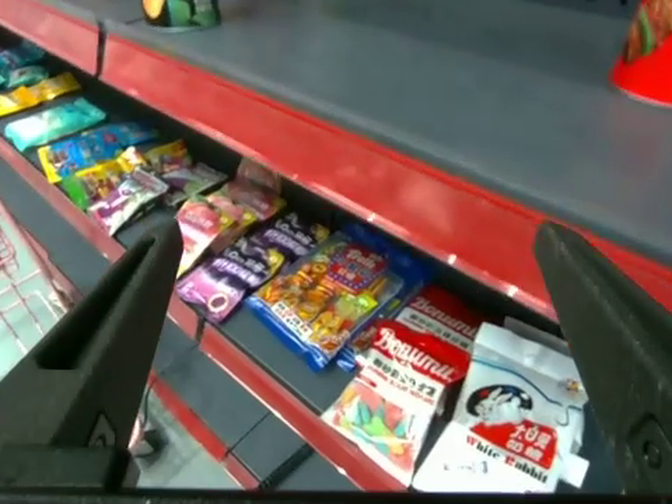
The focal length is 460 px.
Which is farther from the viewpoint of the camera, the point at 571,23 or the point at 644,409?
the point at 571,23

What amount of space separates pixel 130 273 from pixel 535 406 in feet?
1.817

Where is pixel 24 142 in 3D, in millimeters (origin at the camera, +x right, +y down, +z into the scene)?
(-707, -250, 1025)

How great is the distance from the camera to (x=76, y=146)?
99.1cm

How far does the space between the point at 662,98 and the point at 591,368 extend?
26.5 centimetres

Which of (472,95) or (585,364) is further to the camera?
(472,95)

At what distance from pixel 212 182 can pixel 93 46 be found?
52.1cm

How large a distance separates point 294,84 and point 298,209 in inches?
22.80

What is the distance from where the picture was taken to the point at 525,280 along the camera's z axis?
0.222 metres

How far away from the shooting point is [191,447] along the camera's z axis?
105.4cm

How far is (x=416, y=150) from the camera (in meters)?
0.251

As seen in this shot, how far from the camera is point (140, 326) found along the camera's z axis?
0.319 feet

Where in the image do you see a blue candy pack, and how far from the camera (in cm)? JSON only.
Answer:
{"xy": [329, 286], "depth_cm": 69.6}

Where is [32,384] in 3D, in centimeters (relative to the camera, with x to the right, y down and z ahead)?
(-4.9, 2.1, 7.3)

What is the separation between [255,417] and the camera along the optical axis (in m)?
1.005

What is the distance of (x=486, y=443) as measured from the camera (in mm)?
531

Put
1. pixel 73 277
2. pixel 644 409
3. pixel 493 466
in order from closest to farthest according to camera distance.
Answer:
pixel 644 409, pixel 493 466, pixel 73 277

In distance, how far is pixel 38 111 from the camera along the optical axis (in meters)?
1.165
